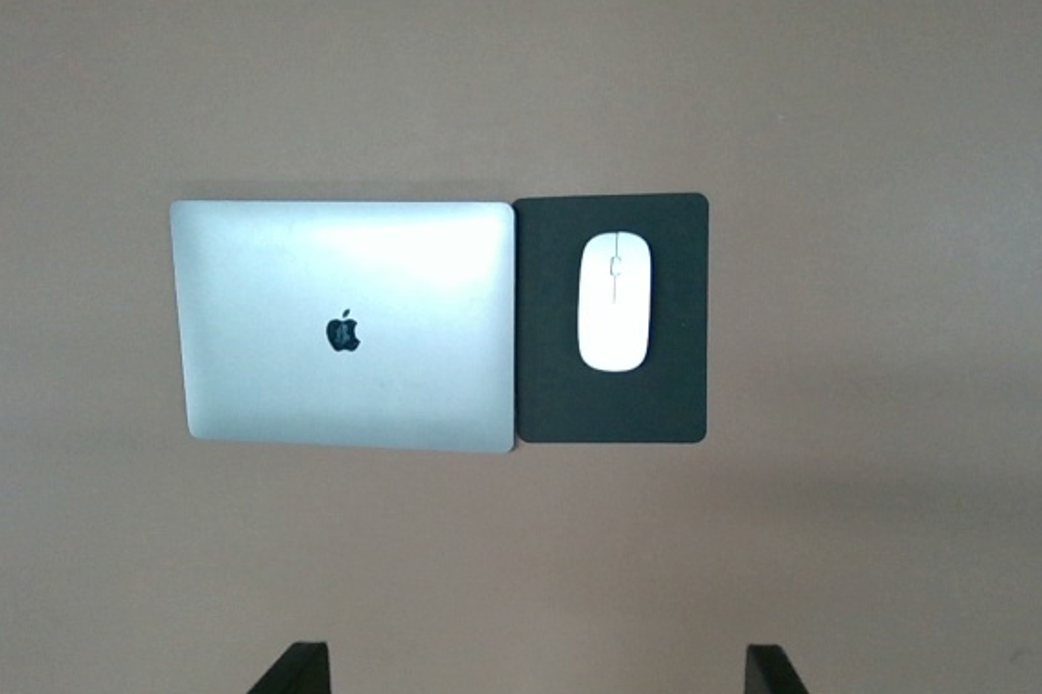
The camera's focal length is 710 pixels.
distance from camera to the laptop at 343,323?
1. 3156 mm
2. 1825 mm
3. 610 mm
4. 1055 mm
Answer: 3
distance from camera to the white mouse at 618,261?
1. 873 mm
2. 569 mm
Answer: 2
Quick one: the laptop at 343,323 or the white mouse at 618,261, which is bigger?
1. the laptop
2. the white mouse
Answer: 1
What would you say the width of the laptop at 343,323 is?
1. 119 mm
2. 210 mm
Answer: 2
Tell me if the white mouse at 618,261 would slide into a 25 mm opening without touching the sides.
1. Yes
2. No
Answer: 2
